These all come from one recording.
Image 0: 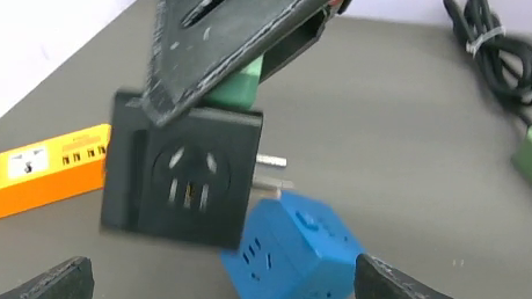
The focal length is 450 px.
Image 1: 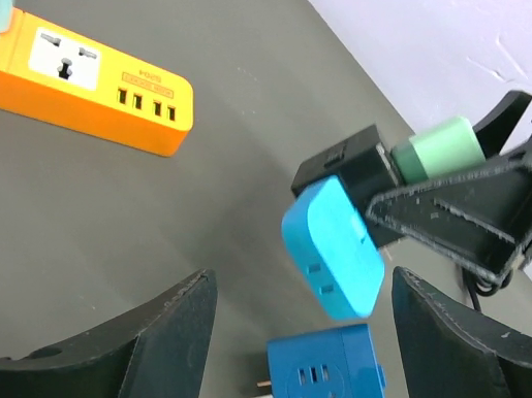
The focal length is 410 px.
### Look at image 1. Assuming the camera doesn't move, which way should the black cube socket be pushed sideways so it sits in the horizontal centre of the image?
left

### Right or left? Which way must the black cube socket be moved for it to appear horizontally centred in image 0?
right

